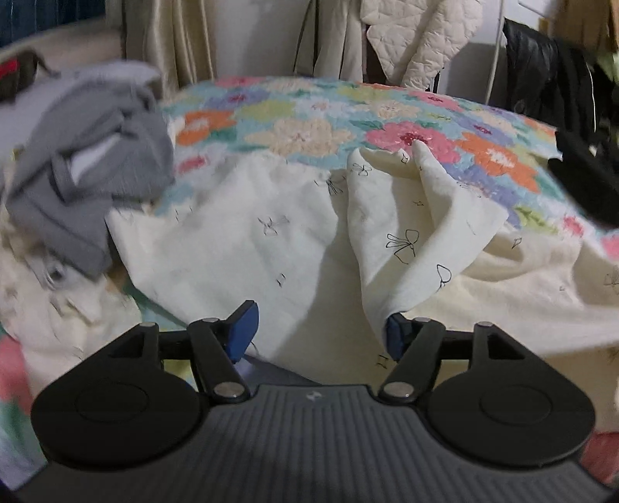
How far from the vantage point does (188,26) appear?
0.791 metres

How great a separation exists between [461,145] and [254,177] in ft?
1.119

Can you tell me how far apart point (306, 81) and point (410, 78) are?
0.430 metres

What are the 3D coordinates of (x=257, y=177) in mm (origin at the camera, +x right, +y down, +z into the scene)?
(-60, -72, 308)

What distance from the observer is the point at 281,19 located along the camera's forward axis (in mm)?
1075

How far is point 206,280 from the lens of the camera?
8.48 inches

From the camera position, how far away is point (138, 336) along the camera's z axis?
8.4 cm

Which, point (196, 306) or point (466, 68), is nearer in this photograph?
point (196, 306)

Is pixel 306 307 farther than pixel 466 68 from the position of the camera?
No

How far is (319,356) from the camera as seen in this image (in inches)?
6.89

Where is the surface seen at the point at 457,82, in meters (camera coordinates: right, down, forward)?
(0.727, -0.802, 1.154)

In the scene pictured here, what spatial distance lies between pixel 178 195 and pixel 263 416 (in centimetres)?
31.0

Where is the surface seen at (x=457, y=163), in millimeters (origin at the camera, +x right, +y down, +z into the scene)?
(211, -115, 373)

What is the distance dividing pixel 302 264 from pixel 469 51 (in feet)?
4.789

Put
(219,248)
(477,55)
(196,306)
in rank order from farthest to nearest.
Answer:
(477,55)
(219,248)
(196,306)

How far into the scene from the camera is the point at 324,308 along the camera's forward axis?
200mm

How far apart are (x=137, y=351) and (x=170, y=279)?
5.63 inches

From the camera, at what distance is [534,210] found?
0.301m

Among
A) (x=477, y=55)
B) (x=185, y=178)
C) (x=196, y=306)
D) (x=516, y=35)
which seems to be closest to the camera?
(x=196, y=306)

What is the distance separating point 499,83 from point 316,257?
1.320 meters

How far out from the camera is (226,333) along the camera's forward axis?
0.357ft

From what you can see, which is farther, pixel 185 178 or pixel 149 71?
pixel 149 71

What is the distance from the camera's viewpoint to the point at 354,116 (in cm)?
49.3
